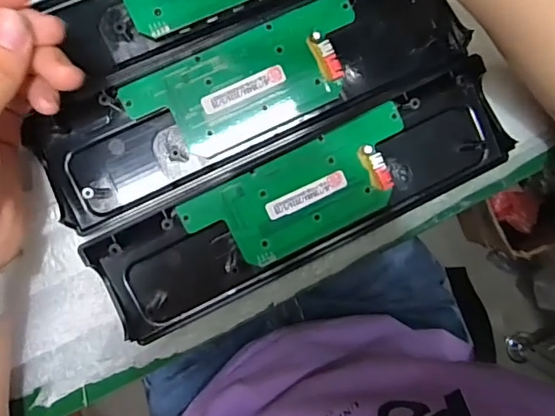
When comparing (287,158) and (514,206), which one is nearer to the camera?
(287,158)

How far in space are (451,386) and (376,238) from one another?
9.6 cm

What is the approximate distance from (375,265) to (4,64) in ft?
1.163

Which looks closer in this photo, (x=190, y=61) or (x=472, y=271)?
(x=190, y=61)

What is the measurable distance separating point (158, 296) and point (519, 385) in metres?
0.205

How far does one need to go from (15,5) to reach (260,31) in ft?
0.409

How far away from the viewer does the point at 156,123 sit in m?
0.293

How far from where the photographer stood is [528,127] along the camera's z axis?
0.315 m

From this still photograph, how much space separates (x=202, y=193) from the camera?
288 millimetres

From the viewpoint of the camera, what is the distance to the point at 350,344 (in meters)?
0.433

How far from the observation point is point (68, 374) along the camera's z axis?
0.306 metres

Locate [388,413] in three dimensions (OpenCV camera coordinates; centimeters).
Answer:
(6.3, 11.6, 28.6)

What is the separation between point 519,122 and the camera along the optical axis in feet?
1.031

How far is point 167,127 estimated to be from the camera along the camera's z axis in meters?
0.293

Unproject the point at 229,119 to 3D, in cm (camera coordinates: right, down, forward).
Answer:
(-2.7, -5.0, 28.8)

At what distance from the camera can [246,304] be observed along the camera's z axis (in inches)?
12.20

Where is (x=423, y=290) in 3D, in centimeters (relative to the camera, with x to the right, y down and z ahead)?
(14.2, 8.0, 49.0)

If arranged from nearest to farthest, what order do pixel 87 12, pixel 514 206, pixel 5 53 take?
pixel 5 53
pixel 87 12
pixel 514 206

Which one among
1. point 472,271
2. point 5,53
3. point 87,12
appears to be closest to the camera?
point 5,53

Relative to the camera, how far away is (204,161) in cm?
29.2

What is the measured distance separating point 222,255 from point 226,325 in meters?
0.044

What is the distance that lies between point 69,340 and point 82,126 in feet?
0.401
